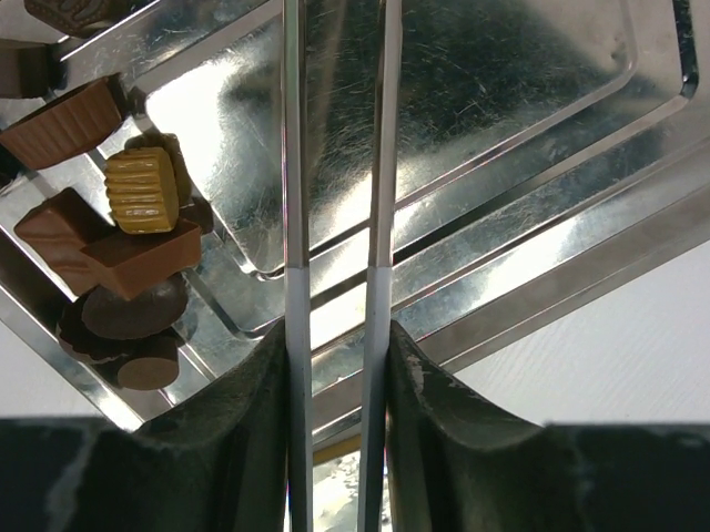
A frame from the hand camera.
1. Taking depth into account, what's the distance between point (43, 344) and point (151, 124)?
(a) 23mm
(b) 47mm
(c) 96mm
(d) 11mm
c
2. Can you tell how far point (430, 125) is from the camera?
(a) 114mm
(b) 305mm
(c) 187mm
c
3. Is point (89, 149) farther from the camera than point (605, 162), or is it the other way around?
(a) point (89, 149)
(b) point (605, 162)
b
